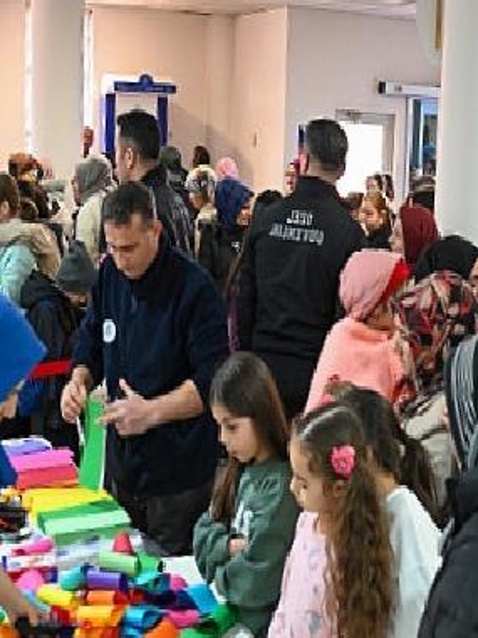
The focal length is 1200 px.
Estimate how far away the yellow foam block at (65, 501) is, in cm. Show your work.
Edges: (26, 509), (102, 490)
Physical size ≈ 24.0 cm
Size in pixels = √((102 − 26)² + (509 − 490)²) = 78 px
Depth = focal length × physical size ÷ size in pixels = 1200 × 24.0 ÷ 78 = 369.2 cm
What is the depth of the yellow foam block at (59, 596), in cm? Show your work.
Edges: (37, 589), (73, 606)
Physical size ≈ 9.8 cm
Size in pixels = √((73 − 37)² + (606 − 589)²) = 40 px
Depth = focal length × physical size ÷ size in pixels = 1200 × 9.8 ÷ 40 = 294.0 cm
